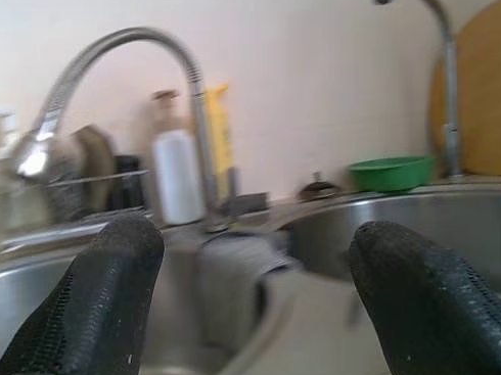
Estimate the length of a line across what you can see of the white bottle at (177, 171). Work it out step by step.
Real size ≈ 19.1 cm
Edges: (166, 91), (184, 223)
Size in the image = sqrt((184 - 166)^2 + (223 - 91)^2) = 133 px
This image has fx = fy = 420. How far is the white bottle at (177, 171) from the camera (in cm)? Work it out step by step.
Distance from the camera = focal length * real size / size in the image = 420 * 19.1 / 133 = 60.3 cm
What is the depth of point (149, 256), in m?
0.09
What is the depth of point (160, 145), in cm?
58.5
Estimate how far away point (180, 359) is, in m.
0.51
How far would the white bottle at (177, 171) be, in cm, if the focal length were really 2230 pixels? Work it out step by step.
Distance from the camera = focal length * real size / size in the image = 2230 * 19.1 / 133 = 320.2 cm
